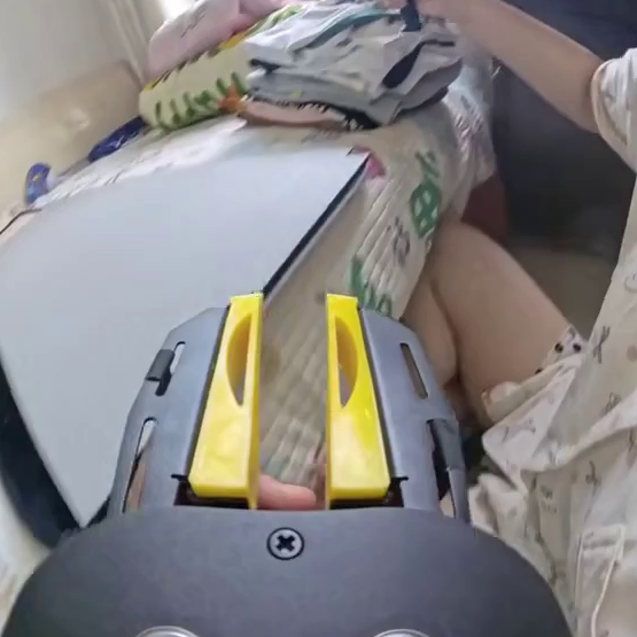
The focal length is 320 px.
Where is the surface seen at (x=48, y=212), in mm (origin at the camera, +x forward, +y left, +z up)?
(1640, 1829, 688)

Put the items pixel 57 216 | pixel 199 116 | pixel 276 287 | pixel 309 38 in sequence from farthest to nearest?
pixel 199 116
pixel 57 216
pixel 309 38
pixel 276 287

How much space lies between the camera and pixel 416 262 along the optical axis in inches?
30.72

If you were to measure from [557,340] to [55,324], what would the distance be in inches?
48.92

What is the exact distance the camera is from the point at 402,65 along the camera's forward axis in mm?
806

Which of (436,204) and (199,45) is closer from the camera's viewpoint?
(436,204)

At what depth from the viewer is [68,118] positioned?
2.75 meters

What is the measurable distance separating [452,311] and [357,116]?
67.3 centimetres

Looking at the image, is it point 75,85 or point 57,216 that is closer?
point 57,216

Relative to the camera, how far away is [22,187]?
2.55 m

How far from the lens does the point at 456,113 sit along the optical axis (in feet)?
3.54

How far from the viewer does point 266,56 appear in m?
0.98

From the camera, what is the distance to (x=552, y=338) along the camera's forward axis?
76.1cm

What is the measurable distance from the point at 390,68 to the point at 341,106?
20.8 centimetres

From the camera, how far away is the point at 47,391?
429mm

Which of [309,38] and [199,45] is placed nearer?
[309,38]

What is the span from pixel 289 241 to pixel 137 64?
174.56 inches

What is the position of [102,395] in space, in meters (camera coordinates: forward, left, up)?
(0.398, 0.308, -0.117)

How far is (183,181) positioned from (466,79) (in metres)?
1.39

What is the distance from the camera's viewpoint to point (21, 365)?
50.0cm

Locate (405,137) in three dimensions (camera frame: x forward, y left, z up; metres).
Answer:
(0.856, -0.270, 0.533)

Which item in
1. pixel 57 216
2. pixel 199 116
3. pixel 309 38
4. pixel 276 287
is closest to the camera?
pixel 276 287

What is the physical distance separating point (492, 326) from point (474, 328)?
0.176 ft
